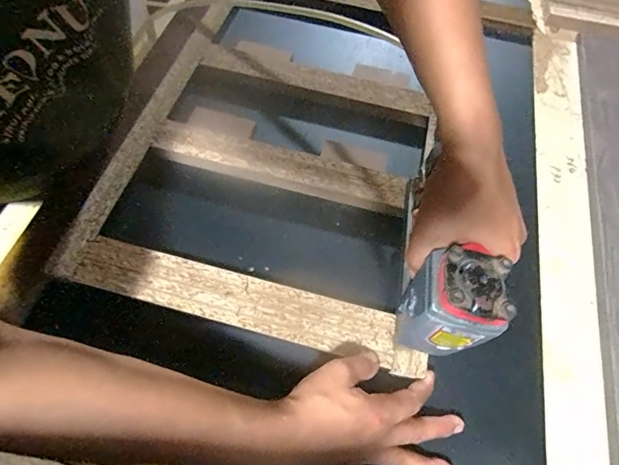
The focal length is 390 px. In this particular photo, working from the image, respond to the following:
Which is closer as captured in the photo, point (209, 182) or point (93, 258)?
point (93, 258)

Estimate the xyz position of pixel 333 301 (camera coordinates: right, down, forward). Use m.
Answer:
(0.023, 0.067, 0.378)

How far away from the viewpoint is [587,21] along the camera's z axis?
0.65m

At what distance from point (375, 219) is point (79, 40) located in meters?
0.31

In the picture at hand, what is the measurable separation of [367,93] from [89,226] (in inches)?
14.55

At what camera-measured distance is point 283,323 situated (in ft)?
1.20

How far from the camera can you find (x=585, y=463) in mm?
358

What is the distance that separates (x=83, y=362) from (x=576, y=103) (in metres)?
0.69

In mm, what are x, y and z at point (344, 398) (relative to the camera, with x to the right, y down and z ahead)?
(26, 123, 290)

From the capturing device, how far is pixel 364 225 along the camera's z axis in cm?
44.0

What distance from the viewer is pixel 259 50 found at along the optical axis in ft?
1.79

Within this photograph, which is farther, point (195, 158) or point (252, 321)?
point (195, 158)

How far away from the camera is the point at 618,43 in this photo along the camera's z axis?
63.4cm

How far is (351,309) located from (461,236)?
5.91 inches

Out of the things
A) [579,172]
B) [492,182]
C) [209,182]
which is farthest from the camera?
[579,172]

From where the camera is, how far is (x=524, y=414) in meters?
0.36

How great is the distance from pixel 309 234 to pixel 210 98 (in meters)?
0.23

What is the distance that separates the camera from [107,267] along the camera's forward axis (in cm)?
38.3

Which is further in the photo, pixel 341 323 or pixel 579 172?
pixel 579 172

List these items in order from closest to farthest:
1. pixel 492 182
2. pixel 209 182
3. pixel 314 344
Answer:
pixel 492 182 < pixel 314 344 < pixel 209 182

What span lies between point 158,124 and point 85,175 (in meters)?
0.10

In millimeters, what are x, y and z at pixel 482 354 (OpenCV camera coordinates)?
(171, 121, 387)

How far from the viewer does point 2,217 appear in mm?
442
